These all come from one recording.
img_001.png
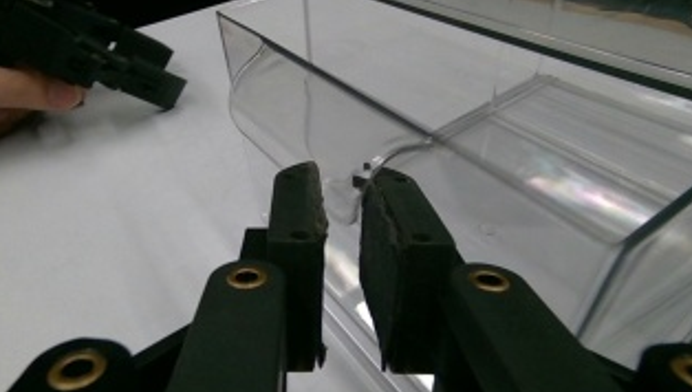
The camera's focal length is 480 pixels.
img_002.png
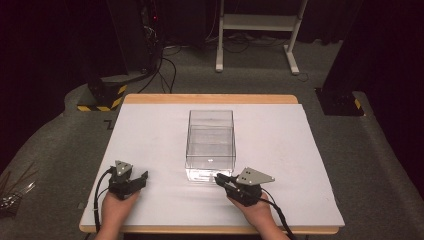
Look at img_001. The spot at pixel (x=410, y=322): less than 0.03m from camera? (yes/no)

No

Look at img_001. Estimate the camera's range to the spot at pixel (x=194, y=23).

0.460m

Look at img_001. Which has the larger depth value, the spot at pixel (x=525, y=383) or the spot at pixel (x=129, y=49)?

The spot at pixel (x=129, y=49)

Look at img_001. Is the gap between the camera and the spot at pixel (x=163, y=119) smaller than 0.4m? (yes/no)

Yes

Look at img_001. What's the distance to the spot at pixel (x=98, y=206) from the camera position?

0.248m

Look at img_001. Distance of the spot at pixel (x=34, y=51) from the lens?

0.254m

